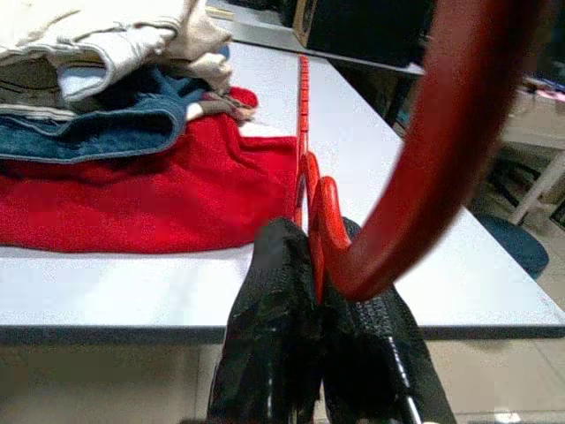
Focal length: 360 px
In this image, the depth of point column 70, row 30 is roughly 21 cm.
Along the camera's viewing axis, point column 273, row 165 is 30 cm out.
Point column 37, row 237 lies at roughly 20 cm from the camera.
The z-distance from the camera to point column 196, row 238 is 22 cm.
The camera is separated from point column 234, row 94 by 43 cm.
